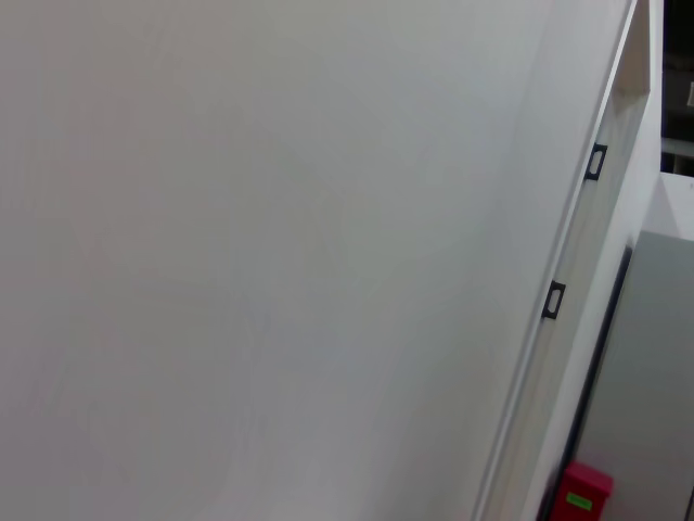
Depth estimate for the point at (509, 301), please. I need it in feet.
4
How far back from the lens is the point at (562, 293), in feet?
7
Is the point at (436, 262) less than 6 ft from the camera? Write 1 for yes and 0 for no.
1
Calculate the distance from the point at (691, 139) to the point at (570, 126). I need it in feet.
12
